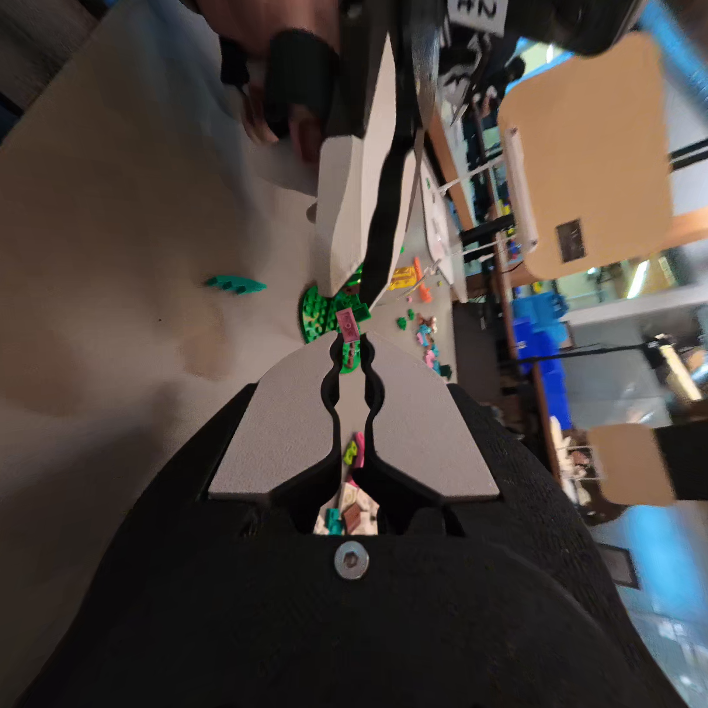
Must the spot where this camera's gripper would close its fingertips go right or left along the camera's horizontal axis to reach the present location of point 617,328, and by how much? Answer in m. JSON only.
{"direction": "right", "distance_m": 2.982}

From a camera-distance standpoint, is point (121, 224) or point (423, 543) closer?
point (423, 543)

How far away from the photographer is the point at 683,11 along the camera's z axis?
3819 mm

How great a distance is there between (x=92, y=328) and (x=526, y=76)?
4.71m

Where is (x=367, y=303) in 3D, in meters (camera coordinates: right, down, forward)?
(0.008, -0.028, 0.166)

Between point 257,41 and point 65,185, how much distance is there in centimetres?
9.6

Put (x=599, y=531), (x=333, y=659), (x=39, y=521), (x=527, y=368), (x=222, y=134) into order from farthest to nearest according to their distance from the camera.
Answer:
(x=599, y=531) → (x=527, y=368) → (x=222, y=134) → (x=39, y=521) → (x=333, y=659)

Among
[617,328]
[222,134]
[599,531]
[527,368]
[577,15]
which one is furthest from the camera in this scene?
[617,328]

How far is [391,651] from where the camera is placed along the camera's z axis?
0.04 m

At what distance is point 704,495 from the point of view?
1.12m

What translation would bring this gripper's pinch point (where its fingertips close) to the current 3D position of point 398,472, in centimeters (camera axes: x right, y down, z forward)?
(1.1, 3.5, -7.6)

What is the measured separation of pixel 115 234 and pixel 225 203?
2.66 inches

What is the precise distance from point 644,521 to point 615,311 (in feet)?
7.03

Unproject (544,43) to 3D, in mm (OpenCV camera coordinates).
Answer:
(86, -141, 134)

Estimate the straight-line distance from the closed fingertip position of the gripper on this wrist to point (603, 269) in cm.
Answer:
546.7

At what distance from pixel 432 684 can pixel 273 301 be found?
7.20 inches

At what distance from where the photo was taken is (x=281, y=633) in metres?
0.04

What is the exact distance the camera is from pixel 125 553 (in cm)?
5.4

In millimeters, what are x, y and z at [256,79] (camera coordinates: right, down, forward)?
(-46, -129, 139)

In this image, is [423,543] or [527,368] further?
[527,368]

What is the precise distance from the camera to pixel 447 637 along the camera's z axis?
4.2cm

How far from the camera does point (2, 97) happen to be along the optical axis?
0.23 metres

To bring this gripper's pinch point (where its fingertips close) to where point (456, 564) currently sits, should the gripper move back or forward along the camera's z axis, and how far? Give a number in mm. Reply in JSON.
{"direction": "back", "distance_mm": 95}

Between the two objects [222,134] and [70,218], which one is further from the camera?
[222,134]

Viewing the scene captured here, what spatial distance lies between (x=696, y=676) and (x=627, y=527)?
102.1 centimetres

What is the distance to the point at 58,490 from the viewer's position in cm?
9.6

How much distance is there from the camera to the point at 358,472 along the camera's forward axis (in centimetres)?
22.7
